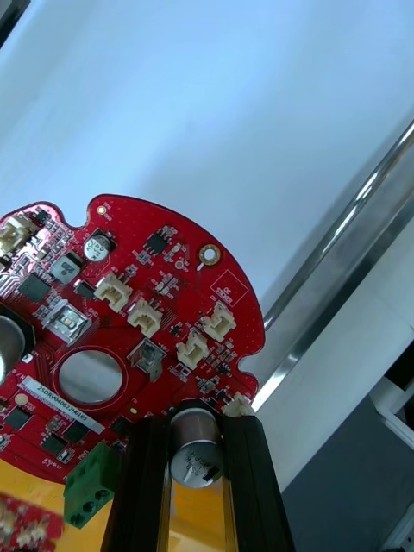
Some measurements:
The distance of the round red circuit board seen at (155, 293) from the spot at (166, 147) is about 0.124 meters.
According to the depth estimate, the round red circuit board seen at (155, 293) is 0.097 meters from the camera.
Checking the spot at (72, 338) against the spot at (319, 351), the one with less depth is the spot at (72, 338).
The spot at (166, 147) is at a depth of 0.195 meters.
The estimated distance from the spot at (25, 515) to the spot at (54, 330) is 0.201 meters.
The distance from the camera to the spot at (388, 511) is 1.473 meters.
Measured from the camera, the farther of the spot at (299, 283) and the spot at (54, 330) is the spot at (299, 283).
